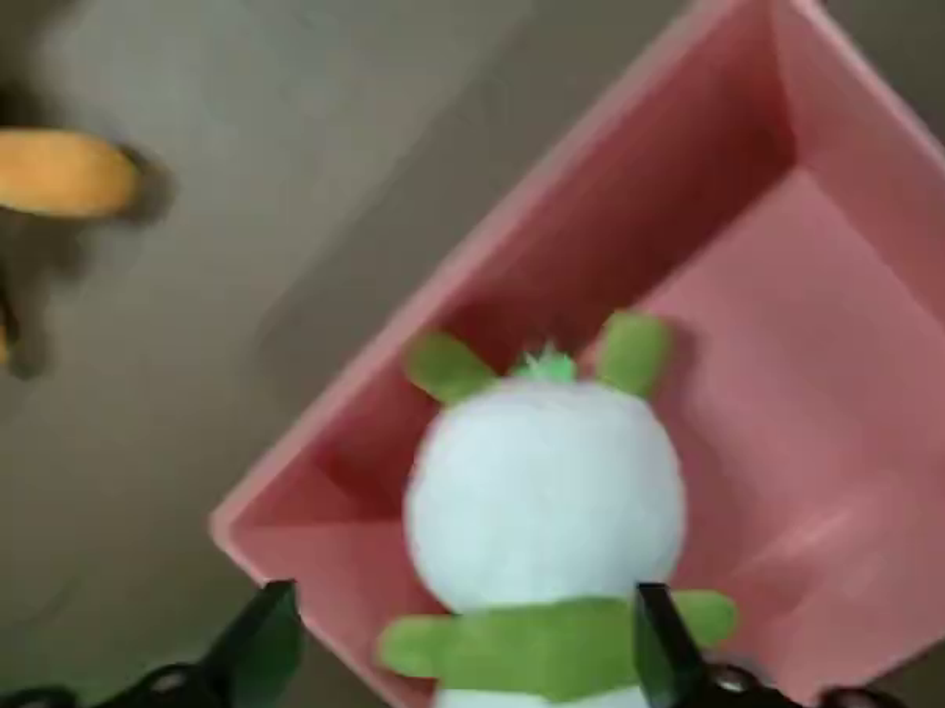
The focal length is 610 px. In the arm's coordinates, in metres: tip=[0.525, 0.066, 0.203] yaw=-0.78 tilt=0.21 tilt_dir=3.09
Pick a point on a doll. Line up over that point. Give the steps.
Doll: at (543, 502)
Going straight down, the gripper lands at: (519, 457)
Gap right in the picture ≈ 0.010 m
Gap up in the picture ≈ -0.016 m
Picture right, in the arm's axes = (cos(yaw), sin(yaw)) = (cos(-0.78), sin(-0.78)) = (0.711, -0.703)
Picture up, in the arm's axes = (-sin(yaw), cos(yaw)) = (0.703, 0.711)
Move = gap right × picture right + gap up × picture up = 0.010 × (0.711, -0.703) + (-0.016) × (0.703, 0.711) = (-0.004, -0.018) m
Target = tip + move = (0.525, 0.066) + (-0.004, -0.018) = (0.521, 0.048) m
Length of the move = √((-0.004)² + (-0.018)²) = 0.018 m
Lined up before moving (within 0.02 m)? 0.018 < 0.02, so yes
